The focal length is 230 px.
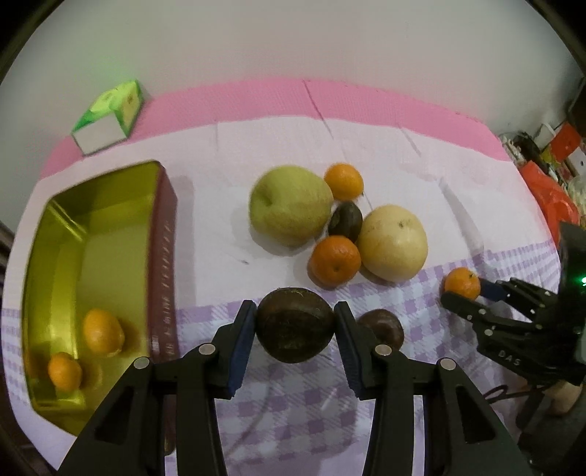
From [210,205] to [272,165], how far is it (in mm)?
82

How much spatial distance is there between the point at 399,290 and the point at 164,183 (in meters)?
0.229

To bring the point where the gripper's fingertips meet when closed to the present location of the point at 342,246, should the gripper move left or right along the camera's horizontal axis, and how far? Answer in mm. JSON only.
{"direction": "right", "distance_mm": 35}

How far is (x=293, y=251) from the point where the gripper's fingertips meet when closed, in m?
0.069

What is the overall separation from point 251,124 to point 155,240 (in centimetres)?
20.9

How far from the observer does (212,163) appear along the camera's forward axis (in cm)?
22.9

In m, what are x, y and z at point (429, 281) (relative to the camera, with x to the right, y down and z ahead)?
(0.137, 0.034, 0.195)

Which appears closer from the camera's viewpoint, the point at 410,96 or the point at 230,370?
the point at 230,370

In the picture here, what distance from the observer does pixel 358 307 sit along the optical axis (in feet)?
0.581

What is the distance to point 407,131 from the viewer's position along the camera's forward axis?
315 mm

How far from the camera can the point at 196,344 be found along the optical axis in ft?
0.489

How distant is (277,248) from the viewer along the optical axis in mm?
192

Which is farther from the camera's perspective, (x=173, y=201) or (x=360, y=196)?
(x=360, y=196)

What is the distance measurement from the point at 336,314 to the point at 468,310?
0.137m

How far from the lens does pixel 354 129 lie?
0.947 feet

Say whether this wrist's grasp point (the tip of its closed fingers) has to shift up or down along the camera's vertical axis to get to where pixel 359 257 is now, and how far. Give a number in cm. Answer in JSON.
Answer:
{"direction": "up", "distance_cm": 2.7}

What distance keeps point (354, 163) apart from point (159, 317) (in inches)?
9.99

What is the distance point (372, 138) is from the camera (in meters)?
0.284

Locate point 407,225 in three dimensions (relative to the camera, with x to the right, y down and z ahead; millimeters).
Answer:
(90, -17, 161)

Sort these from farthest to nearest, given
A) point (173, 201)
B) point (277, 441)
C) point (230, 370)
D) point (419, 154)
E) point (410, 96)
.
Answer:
1. point (410, 96)
2. point (419, 154)
3. point (173, 201)
4. point (277, 441)
5. point (230, 370)

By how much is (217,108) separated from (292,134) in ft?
0.436

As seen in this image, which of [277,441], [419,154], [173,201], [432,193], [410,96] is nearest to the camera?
[277,441]

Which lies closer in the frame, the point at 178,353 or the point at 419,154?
the point at 178,353

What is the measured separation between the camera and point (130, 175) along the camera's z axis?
165 millimetres

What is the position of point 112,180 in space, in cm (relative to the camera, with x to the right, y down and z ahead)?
(-18.0, -6.6, 16.2)

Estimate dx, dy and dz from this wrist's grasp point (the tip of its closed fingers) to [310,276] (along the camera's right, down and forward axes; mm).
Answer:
(14, -11, 54)

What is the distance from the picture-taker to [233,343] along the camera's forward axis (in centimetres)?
7.8
